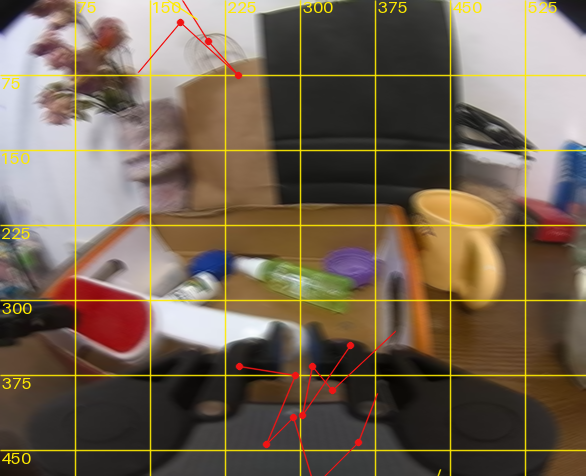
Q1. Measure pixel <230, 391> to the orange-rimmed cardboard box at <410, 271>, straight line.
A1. 14.4 centimeters

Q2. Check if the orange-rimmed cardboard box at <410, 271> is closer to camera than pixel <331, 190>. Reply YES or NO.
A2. YES

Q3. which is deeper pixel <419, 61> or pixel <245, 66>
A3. pixel <245, 66>

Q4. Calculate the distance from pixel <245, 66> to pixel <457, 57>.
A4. 34.0 centimeters

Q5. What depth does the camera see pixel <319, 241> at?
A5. 30.1 centimeters

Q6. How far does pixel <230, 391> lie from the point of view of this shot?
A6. 6.4 centimeters

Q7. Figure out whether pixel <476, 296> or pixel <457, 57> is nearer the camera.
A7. pixel <476, 296>

